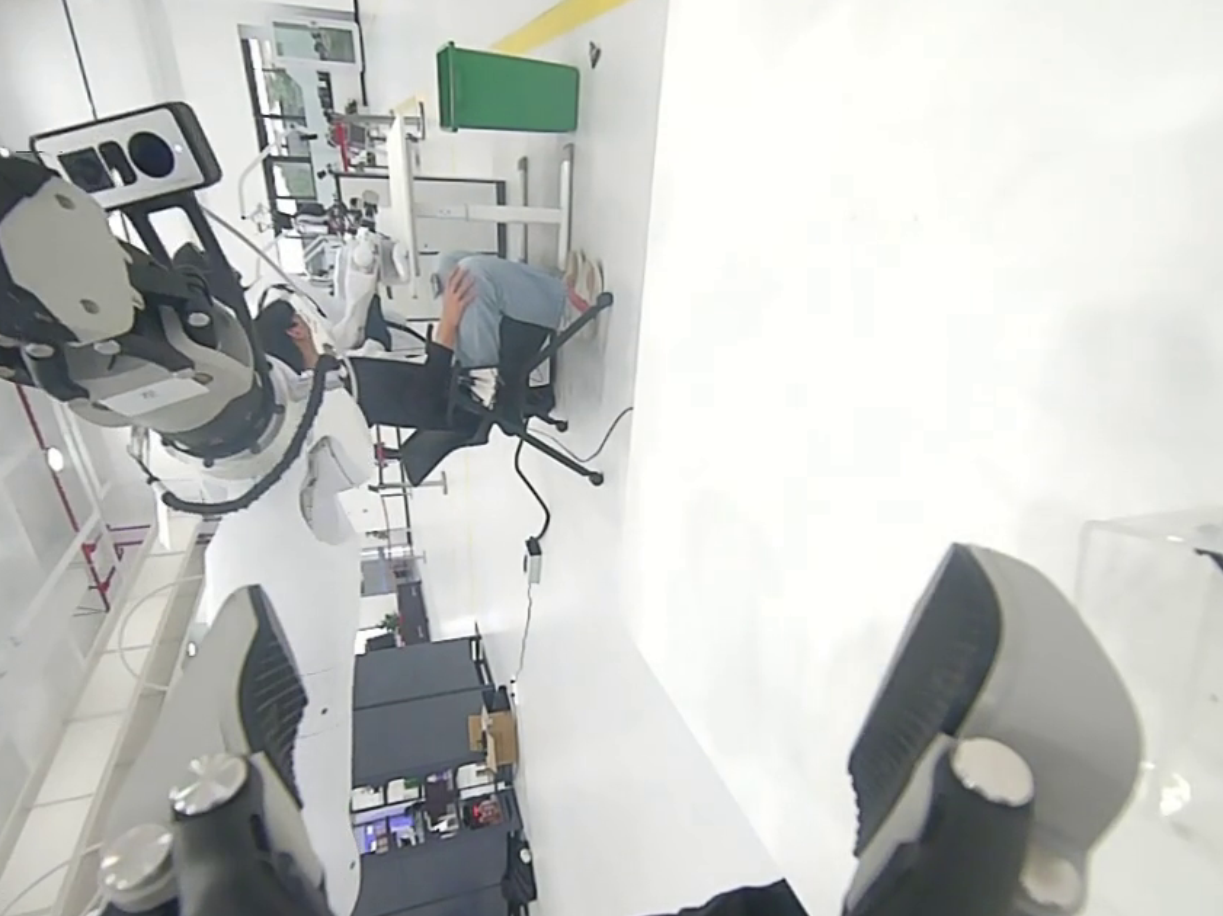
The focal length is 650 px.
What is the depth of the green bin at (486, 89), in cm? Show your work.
Real size ≈ 48.4 cm
Opposite edges: (437, 87), (577, 89)
Apparent size = sqrt((577 - 437)^2 + (89 - 87)^2) = 140 px
Distance from the camera = focal length * real size / apparent size = 650 * 48.4 / 140 = 224.7 cm
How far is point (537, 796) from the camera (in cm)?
421.7
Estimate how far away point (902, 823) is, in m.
0.072
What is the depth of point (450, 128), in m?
2.186
